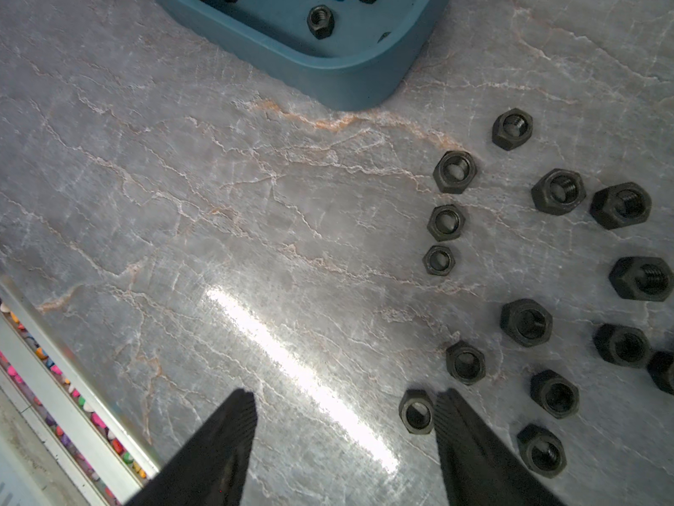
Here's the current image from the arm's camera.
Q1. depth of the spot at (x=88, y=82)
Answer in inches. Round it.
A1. Looks like 10 inches.

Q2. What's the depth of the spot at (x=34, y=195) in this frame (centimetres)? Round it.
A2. I'd say 25 centimetres.

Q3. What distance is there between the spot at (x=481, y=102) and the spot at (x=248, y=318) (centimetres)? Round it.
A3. Around 22 centimetres, point to point.

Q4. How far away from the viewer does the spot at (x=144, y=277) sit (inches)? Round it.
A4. Depth: 9 inches.

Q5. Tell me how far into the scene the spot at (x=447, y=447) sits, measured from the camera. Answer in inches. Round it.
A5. I'd say 3 inches.

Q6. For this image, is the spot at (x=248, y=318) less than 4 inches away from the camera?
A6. No.

